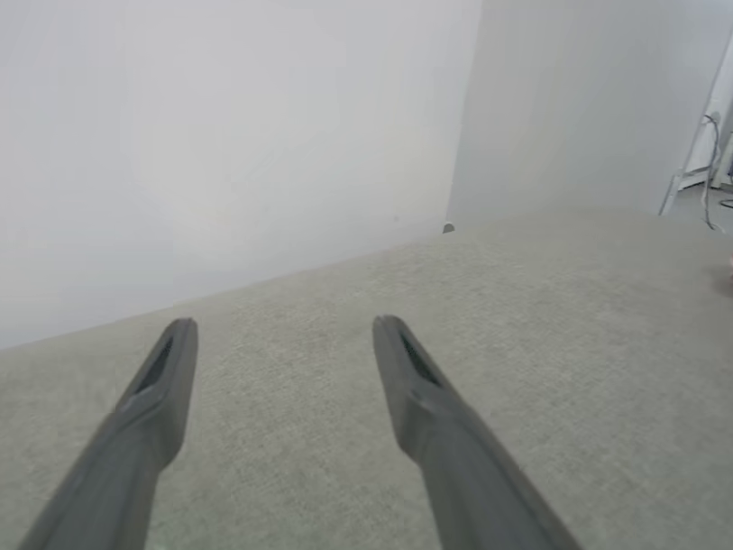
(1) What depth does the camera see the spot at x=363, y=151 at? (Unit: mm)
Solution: 592mm from the camera.
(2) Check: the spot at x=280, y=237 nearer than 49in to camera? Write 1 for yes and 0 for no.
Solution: 1
